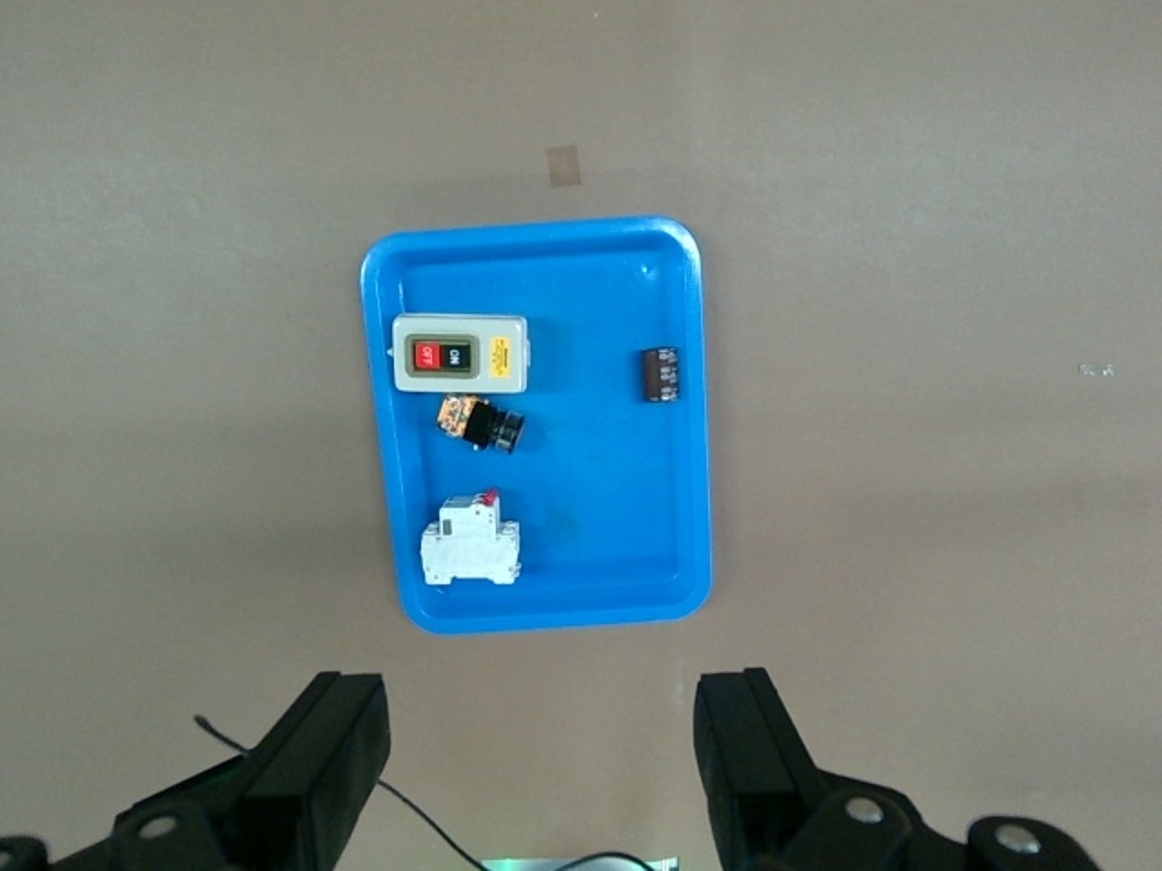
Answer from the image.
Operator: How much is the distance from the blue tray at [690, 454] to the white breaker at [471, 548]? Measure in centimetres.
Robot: 19.6 cm.
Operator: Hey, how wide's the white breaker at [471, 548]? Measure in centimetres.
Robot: 8.0 cm.
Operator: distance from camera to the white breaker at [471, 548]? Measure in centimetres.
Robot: 58.0 cm.
